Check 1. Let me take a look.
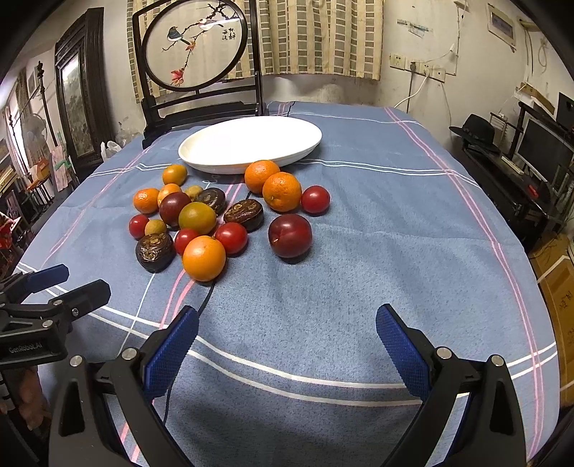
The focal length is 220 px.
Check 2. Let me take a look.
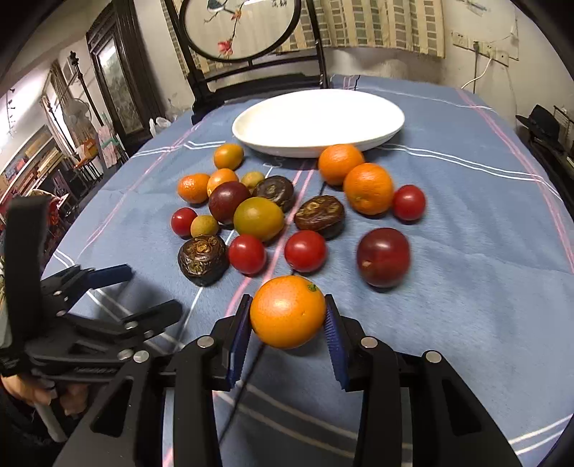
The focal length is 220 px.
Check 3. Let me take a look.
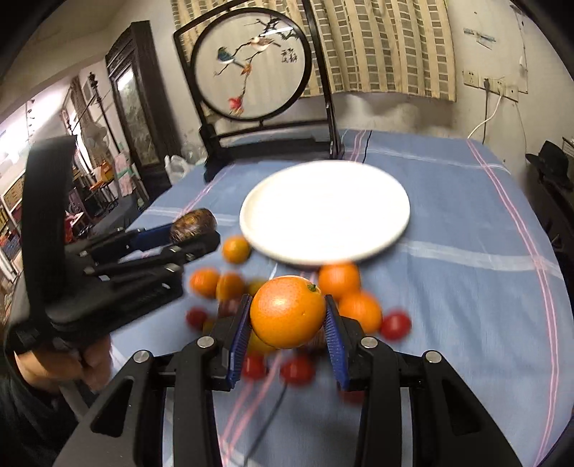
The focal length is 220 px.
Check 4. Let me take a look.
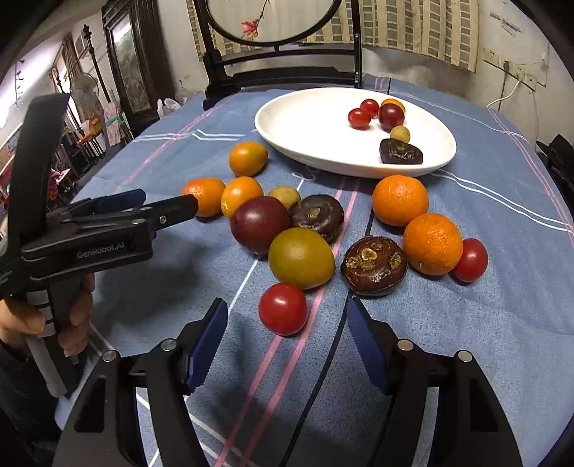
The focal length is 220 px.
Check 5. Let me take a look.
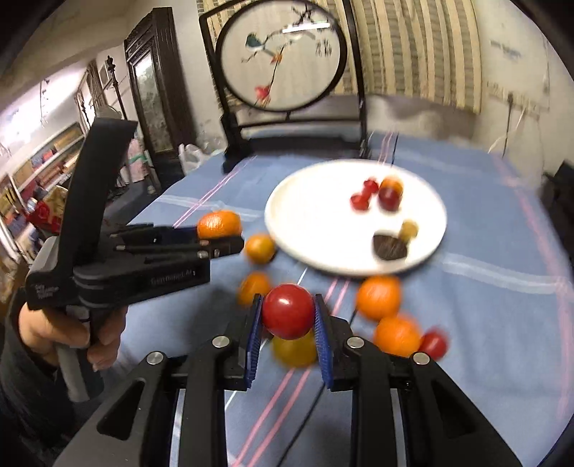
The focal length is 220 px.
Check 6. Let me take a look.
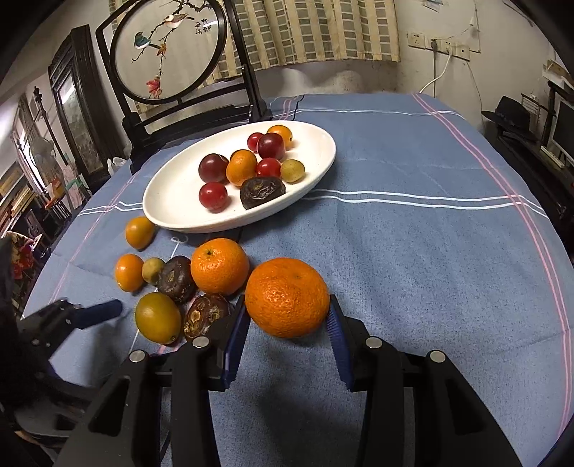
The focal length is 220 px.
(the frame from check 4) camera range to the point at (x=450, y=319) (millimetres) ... 112
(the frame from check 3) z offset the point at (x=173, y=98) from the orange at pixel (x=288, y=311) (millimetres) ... 1121
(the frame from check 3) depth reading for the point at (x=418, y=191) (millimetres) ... 340
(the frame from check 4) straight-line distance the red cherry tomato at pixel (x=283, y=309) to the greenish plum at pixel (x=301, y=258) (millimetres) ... 30
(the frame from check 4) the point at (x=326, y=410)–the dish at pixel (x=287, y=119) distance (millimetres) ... 327
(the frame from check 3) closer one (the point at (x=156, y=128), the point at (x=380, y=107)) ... point at (x=380, y=107)
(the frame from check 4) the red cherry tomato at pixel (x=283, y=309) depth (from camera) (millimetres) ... 111
